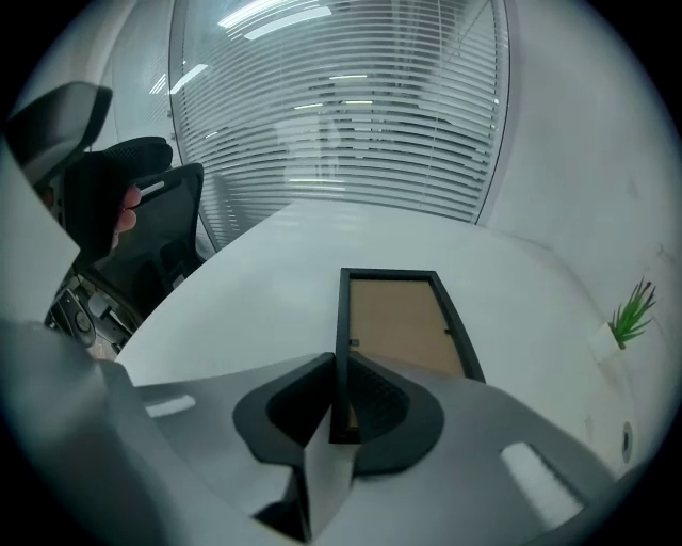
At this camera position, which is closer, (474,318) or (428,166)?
(474,318)

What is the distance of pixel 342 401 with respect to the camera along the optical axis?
99 mm

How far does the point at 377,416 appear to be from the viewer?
0.069 meters

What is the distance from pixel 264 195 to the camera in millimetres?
483

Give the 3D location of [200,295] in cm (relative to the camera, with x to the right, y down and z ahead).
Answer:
(-17.3, 3.0, 16.0)

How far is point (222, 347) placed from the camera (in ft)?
0.385

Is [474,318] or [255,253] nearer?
[474,318]

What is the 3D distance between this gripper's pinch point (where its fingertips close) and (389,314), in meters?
0.066

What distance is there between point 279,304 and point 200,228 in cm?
81.1

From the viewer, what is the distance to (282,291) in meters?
0.172

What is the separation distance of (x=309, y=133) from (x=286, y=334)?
0.464 meters

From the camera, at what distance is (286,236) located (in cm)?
27.0

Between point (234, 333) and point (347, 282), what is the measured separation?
0.405ft

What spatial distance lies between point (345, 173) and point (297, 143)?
0.158 metres

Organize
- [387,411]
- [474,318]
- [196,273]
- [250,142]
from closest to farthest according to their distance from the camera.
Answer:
1. [387,411]
2. [474,318]
3. [196,273]
4. [250,142]

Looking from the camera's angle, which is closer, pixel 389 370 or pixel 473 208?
pixel 389 370

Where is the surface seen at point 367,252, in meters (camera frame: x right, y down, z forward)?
(0.037, -0.028, 0.232)

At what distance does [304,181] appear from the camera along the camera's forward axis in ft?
1.403

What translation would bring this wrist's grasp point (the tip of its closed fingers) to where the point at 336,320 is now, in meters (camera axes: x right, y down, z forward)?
(0.002, -0.008, 0.039)

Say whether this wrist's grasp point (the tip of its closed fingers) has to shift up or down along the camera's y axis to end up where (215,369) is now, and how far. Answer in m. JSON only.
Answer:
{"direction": "down", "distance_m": 0.028}

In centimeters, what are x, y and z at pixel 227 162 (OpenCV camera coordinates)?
(-39.7, -38.0, 42.8)

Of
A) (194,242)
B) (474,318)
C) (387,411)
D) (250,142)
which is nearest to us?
(387,411)

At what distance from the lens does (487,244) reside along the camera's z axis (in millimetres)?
268

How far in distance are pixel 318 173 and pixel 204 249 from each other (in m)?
0.758

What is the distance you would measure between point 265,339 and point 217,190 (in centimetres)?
68.7

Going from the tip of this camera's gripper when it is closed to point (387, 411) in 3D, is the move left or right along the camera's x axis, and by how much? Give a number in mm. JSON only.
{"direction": "right", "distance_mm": 29}

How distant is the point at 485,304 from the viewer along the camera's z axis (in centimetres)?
15.4
